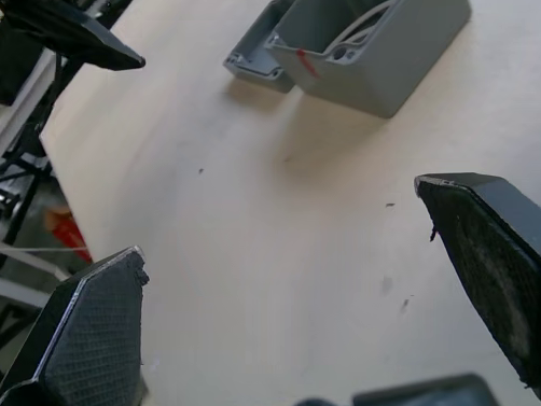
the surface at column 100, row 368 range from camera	74 mm
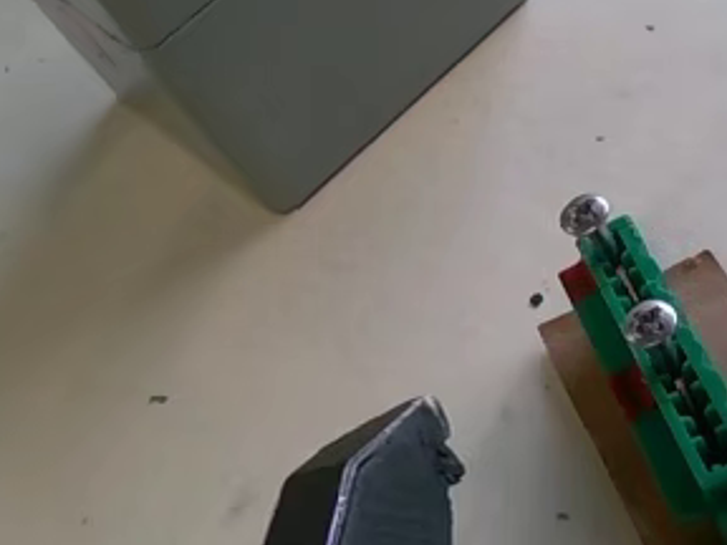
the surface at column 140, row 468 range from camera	177 mm
